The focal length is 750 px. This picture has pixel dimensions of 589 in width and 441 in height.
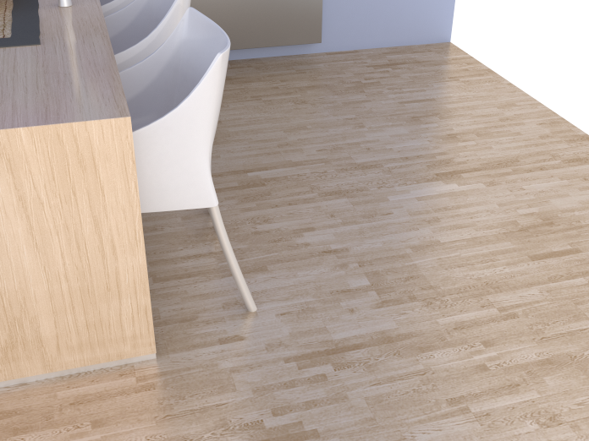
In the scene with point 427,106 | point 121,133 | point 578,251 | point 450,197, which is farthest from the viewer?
point 427,106

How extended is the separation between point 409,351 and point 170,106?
1.04 metres

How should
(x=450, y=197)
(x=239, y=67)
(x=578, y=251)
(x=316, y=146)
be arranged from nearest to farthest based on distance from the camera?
(x=578, y=251), (x=450, y=197), (x=316, y=146), (x=239, y=67)

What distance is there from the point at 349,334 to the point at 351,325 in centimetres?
4

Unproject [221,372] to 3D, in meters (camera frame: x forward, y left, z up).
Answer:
(2.02, 0.20, -0.41)

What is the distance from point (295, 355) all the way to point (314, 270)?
41 cm

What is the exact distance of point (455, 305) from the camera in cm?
228

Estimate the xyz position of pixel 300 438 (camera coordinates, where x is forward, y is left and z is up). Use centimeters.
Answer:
(183, -1, -53)

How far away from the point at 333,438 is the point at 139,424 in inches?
18.9

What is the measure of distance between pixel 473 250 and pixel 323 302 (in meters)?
0.60

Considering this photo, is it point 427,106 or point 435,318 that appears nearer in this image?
point 435,318

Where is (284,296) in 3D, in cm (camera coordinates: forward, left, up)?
(232, 3, -23)

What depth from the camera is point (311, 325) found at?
2.20 meters

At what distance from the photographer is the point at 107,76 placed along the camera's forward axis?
191 cm

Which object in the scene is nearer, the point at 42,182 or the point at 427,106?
the point at 42,182

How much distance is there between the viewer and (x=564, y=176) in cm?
302

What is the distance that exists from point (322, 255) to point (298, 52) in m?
2.04

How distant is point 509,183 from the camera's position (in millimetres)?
2957

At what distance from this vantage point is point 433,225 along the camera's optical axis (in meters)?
2.68

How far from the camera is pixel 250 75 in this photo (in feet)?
13.0

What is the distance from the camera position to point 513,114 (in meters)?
3.55

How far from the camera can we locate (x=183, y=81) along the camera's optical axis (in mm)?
2286

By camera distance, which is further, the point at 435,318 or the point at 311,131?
the point at 311,131
